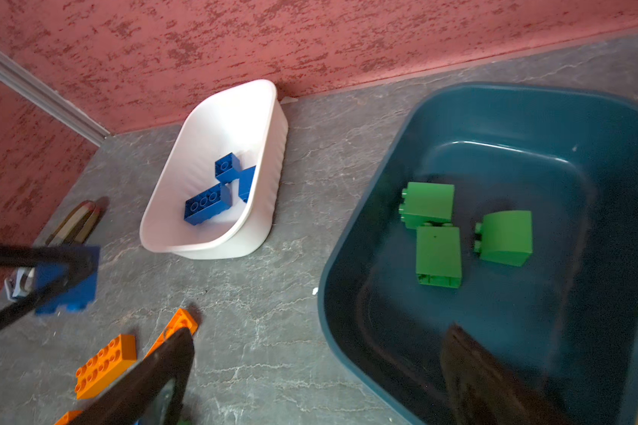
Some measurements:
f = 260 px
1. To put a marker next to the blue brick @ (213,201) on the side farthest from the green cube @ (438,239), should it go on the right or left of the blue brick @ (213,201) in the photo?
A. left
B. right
A
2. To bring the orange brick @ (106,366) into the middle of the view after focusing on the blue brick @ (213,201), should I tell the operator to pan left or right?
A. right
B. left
B
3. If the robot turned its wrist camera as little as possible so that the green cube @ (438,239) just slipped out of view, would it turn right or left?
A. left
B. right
A
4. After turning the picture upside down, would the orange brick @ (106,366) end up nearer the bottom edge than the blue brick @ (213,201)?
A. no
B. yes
A
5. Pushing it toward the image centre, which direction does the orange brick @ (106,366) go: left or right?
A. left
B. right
B
